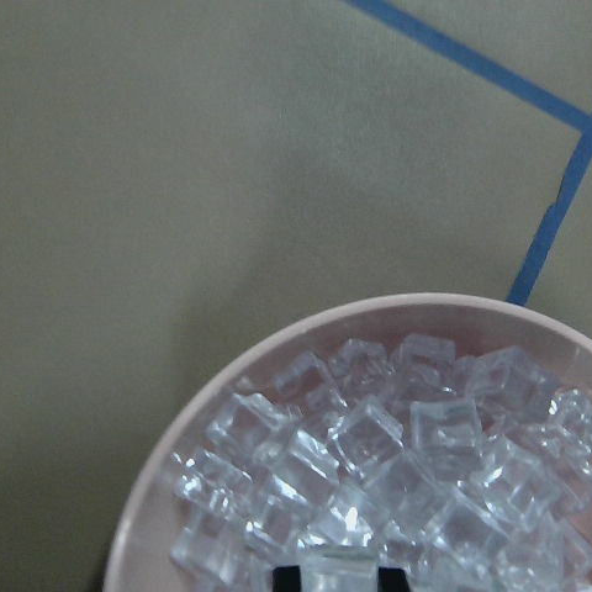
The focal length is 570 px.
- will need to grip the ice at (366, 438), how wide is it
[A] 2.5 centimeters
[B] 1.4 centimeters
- A
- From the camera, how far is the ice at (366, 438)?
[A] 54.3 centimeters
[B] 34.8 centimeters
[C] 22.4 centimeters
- C
